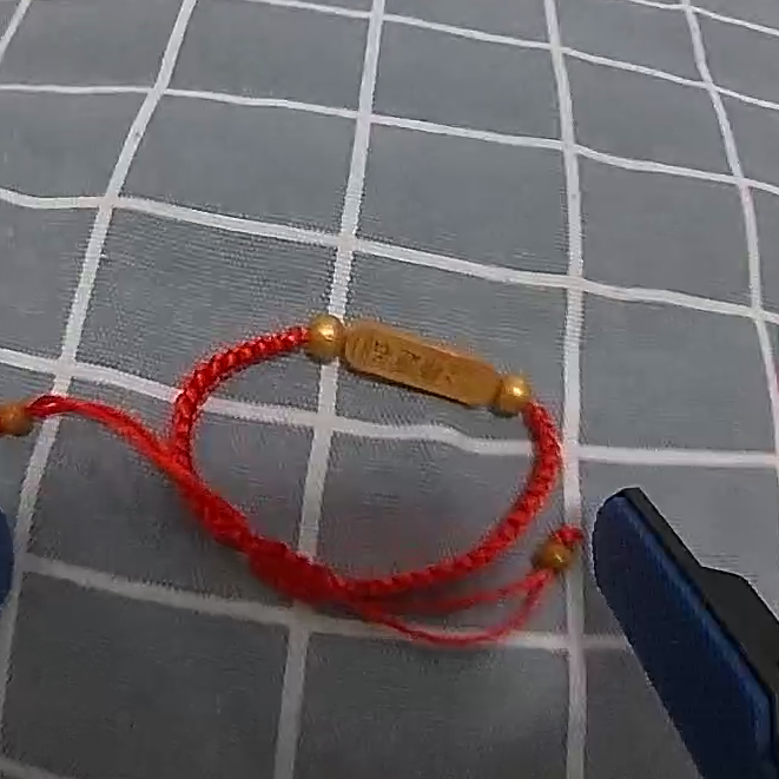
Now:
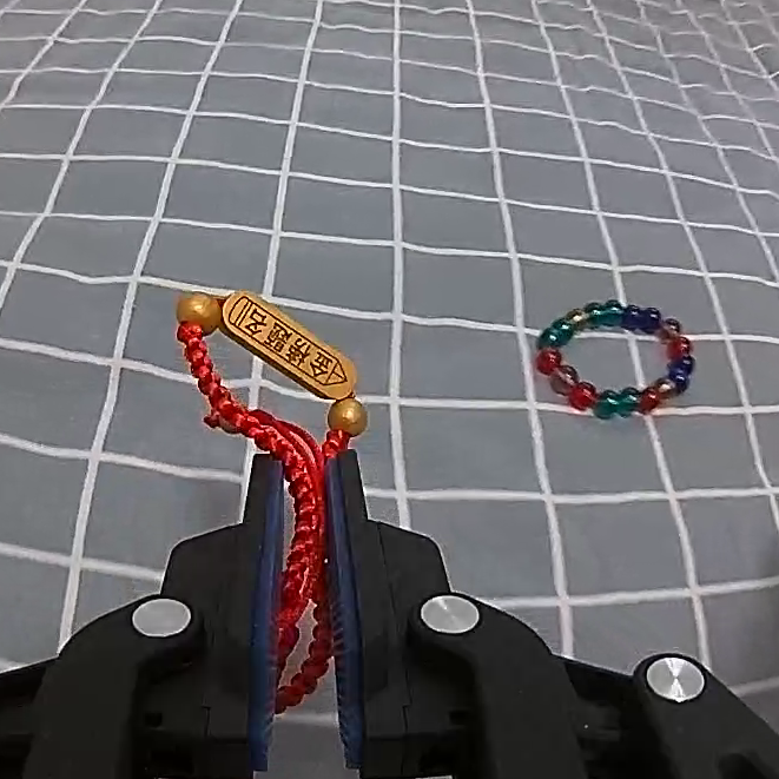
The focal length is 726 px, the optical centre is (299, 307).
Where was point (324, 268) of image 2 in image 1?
[448, 186]
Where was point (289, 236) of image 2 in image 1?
[386, 123]
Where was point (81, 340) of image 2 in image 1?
[10, 321]
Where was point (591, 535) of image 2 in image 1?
out of view
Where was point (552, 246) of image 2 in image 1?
out of view
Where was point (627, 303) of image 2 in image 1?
out of view
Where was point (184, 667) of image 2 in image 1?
on the gripper
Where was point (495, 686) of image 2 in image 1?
on the gripper
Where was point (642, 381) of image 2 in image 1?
out of view
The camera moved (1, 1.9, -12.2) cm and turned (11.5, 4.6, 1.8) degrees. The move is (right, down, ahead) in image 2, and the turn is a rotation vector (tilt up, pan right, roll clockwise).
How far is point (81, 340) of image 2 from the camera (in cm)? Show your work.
Match in image 1: (10, 321)
Lens distortion: too large to triangulate
Depth by eye ≈ 24.8 cm
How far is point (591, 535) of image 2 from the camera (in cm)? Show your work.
Match in image 1: out of view, so can't triangulate
Depth by eye ≈ 21.4 cm
